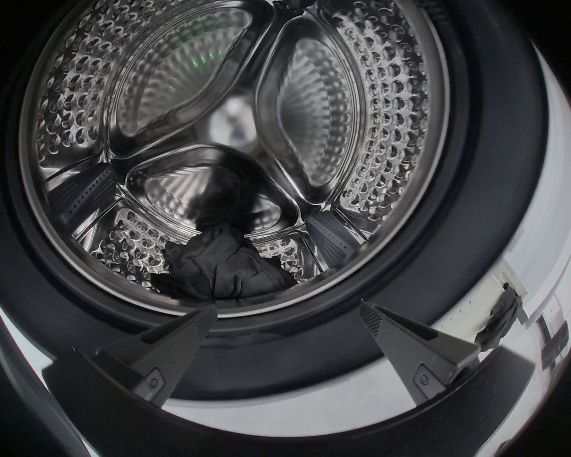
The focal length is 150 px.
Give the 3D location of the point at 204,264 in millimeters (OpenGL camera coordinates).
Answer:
(-127, -56, -222)

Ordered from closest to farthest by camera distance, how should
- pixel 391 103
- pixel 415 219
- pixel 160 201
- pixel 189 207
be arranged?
1. pixel 415 219
2. pixel 391 103
3. pixel 160 201
4. pixel 189 207

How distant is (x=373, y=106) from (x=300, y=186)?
0.705ft

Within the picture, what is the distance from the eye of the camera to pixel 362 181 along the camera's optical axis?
0.28 metres

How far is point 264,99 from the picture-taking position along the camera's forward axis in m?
0.20

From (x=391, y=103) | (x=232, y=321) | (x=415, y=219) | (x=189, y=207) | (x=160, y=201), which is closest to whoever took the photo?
(x=415, y=219)

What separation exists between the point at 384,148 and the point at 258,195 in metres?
0.27

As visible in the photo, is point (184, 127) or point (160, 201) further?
point (160, 201)

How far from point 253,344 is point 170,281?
0.477 feet

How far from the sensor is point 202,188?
0.995 ft

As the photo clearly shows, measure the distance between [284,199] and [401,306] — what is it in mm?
288

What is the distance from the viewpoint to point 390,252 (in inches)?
4.37

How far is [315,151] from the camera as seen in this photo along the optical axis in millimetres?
279

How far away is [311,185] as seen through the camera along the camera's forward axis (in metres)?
0.32

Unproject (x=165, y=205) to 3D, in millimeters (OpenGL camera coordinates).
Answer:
(-252, 47, -273)

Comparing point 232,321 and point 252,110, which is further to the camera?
point 252,110

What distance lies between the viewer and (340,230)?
268 mm

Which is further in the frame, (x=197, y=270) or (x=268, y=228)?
(x=268, y=228)

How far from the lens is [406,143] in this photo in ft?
0.62

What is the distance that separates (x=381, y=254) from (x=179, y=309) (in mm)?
187

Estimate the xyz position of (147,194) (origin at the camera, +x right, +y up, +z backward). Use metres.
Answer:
(-0.273, 0.066, -0.240)

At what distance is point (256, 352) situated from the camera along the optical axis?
10.4 centimetres

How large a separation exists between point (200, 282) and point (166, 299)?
71 millimetres
